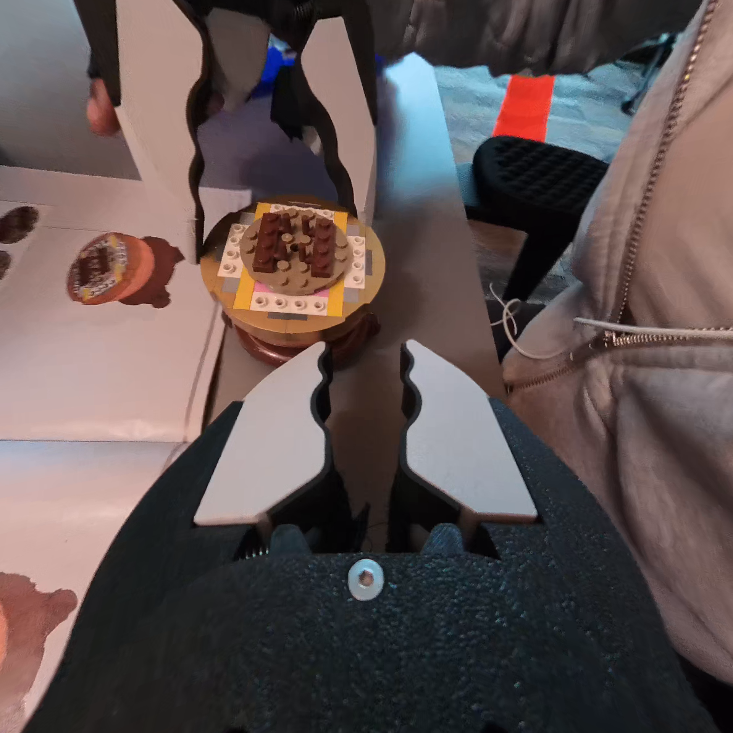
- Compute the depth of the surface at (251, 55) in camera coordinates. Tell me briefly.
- Estimated at 0.141 metres.
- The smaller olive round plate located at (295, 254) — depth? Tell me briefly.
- Somewhere near 0.140 metres.
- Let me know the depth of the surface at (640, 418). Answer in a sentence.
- The camera is 0.160 metres from the surface at (640, 418).
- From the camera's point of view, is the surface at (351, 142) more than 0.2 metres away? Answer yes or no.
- No.
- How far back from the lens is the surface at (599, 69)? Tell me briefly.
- About 2.167 metres from the camera.
